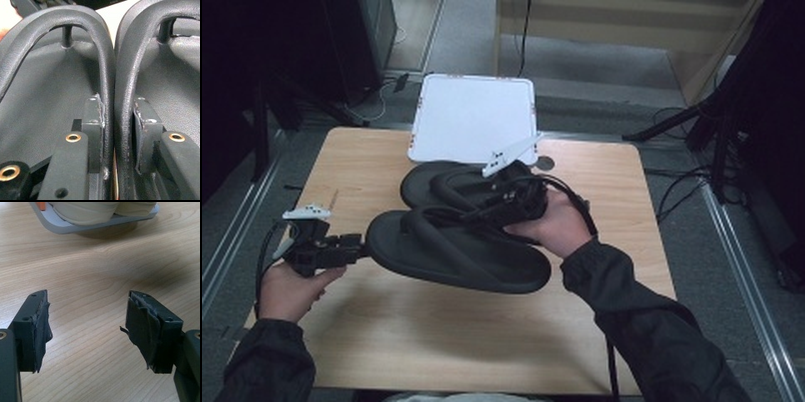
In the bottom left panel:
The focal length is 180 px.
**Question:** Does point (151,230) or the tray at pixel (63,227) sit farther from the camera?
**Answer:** Point (151,230)

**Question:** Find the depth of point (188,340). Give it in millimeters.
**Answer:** 75 millimeters

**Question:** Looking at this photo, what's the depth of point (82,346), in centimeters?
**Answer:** 18.0 centimeters

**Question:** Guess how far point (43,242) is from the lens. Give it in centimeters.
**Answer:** 21.6 centimeters

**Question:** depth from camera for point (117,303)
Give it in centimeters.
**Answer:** 22.5 centimeters

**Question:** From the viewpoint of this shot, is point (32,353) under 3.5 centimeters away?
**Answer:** Nope

